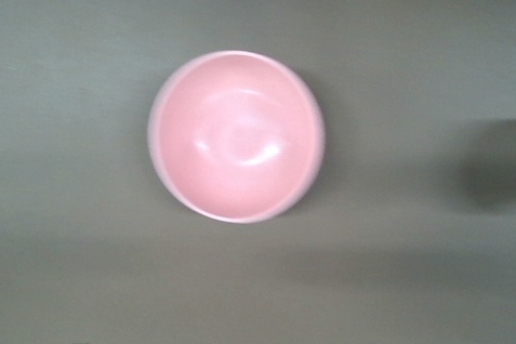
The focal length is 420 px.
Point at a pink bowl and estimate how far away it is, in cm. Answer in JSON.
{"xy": [236, 126], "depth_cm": 37.5}
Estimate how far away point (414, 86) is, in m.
0.363
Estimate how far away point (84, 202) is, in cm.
41.5
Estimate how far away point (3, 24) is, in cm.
38.4
